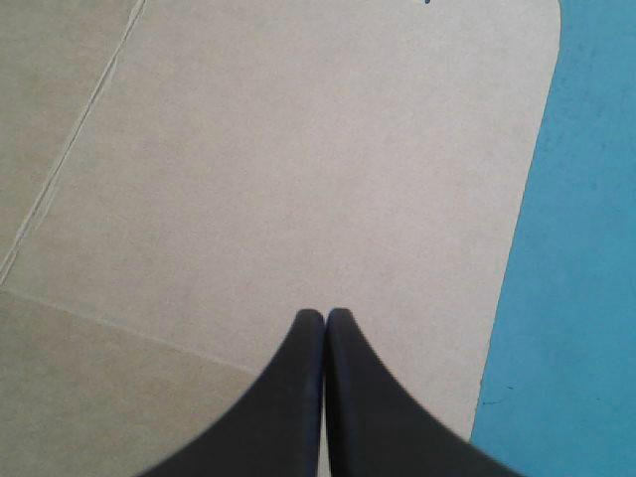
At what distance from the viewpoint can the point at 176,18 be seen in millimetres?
336

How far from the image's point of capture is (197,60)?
331 millimetres

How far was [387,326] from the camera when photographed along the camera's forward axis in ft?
0.986

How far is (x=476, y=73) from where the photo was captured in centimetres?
35.1

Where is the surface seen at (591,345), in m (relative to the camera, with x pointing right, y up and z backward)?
(0.173, -0.082, -0.312)

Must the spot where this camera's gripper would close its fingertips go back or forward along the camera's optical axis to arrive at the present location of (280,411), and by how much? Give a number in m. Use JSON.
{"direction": "back", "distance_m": 0.047}

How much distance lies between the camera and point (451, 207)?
324mm

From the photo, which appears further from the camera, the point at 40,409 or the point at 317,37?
the point at 317,37

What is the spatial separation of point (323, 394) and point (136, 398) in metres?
0.210

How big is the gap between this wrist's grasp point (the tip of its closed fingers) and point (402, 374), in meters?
0.190

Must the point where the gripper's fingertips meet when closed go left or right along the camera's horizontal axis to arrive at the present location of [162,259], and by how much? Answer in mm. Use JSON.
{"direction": "left", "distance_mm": 94}

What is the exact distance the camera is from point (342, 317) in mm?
113

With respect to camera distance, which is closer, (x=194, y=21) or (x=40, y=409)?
(x=40, y=409)

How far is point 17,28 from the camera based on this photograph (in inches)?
12.64

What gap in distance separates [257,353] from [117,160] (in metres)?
0.147

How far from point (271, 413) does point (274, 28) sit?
0.313m

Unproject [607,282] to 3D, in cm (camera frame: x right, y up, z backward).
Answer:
(19.0, -4.4, -32.4)

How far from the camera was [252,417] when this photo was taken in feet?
0.243

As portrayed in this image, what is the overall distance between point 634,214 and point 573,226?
46mm

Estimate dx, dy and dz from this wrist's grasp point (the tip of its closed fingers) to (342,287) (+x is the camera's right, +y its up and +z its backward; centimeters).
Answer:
(1.4, -1.3, -18.1)

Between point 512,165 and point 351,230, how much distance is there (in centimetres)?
12.2

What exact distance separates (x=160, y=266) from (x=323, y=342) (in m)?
0.216

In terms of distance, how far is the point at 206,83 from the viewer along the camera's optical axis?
1.073 feet

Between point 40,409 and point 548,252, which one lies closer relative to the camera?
point 40,409

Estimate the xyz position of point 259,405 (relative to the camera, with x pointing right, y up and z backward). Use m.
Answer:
(-0.009, -0.030, -0.078)
